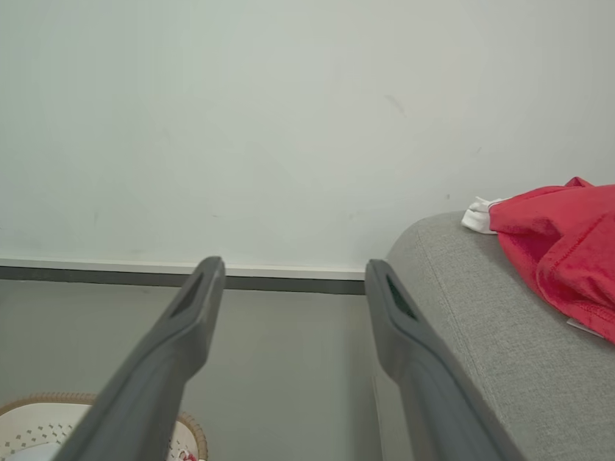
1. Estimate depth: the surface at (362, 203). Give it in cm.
approximately 74.6 centimeters
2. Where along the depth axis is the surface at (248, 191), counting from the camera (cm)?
approximately 74.7 centimeters
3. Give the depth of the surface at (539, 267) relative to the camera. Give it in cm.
approximately 29.9 centimeters
